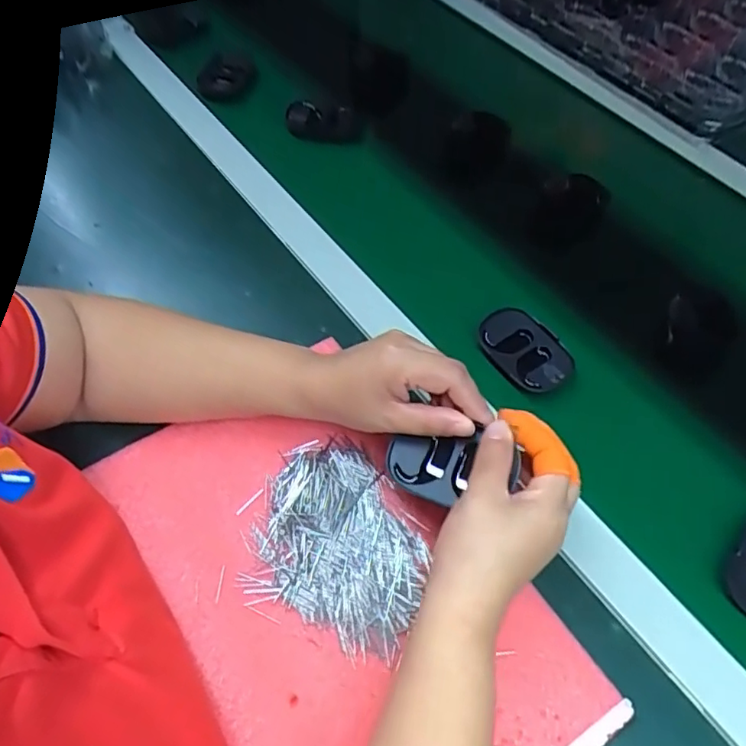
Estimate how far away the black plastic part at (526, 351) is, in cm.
50.9
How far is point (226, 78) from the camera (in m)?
0.730
